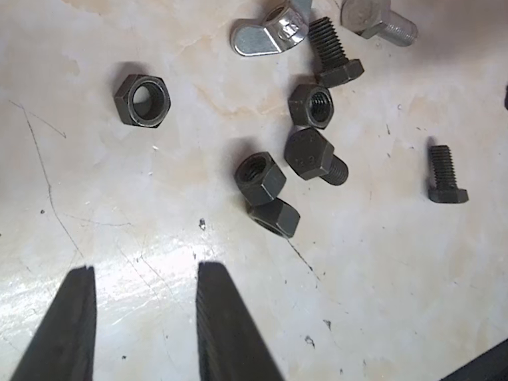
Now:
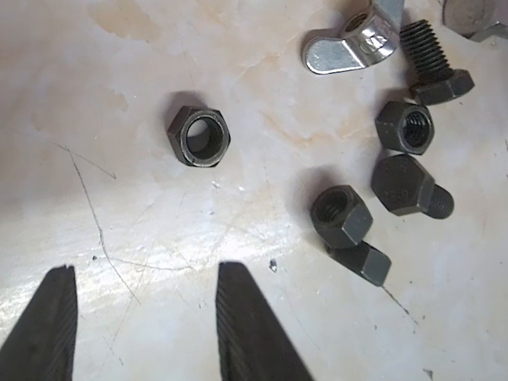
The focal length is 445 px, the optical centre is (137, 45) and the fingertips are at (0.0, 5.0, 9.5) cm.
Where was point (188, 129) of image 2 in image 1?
[134, 94]
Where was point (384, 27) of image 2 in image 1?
[297, 18]
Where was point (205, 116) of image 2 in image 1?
[149, 81]
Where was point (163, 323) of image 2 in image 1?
[103, 275]
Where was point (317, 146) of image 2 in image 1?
[241, 119]
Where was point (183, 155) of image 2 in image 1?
[129, 116]
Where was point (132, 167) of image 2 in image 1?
[81, 128]
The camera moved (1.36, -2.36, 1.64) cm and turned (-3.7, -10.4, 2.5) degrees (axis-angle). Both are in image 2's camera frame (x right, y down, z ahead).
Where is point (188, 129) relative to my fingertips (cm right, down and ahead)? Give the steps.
Match in image 1: (134, 94)
Lens distortion: small
Without the rotation = (134, 94) rotated by (3.7, 10.4, -2.5) degrees = (217, 64)
Disparity in y = 64 - 129 = -65 px
Pixels from centre = 64 - 45 = 19 px
Depth = (focal length * move down - pixels from centre * move ahead) / disparity = (445 * (-2.36) - 19 * 1.64) / (-65) = (-1050.2 - 31.16) / (-65) = -1081.36 / (-65) = 16.6 cm
Right of the camera ~ 1.9 cm
Down from the camera ~ 2.9 cm
From the fingertips = (right, down, depth) - fingertips = (1.9, 2.9, 16.6) - (0.0, 5.0, 9.5) = (1.9, -2.1, 7.1) cm
Between the fingers? no
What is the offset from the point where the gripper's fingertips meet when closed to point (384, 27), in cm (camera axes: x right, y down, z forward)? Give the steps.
Match in image 1: (297, 18)
Lens distortion: small
Without the rotation = (297, 18) rotated by (3.7, 10.4, -2.5) degrees = (395, -24)
Disparity in y = -24 - 27 = -51 px
Pixels from centre = -24 - 45 = -69 px
Depth = (focal length * move down - pixels from centre * move ahead) / disparity = (445 * (-2.36) - (-69) * 1.64) / (-51) = (-1050.2 - (-113.16)) / (-51) = -937.04 / (-51) = 18.4 cm
Right of the camera = (x - centre x) * depth / focal length = (384 - 137) * 18.4 / 445 = 10.2 cm
Down from the camera = (y - centre y) * depth / focal length = (27 - 45) * 18.4 / 445 = -0.7 cm
From the fingertips = (right, down, depth) - fingertips = (10.2, -0.7, 18.4) - (0.0, 5.0, 9.5) = (10.2, -5.7, 8.9) cm
Between the fingers? no
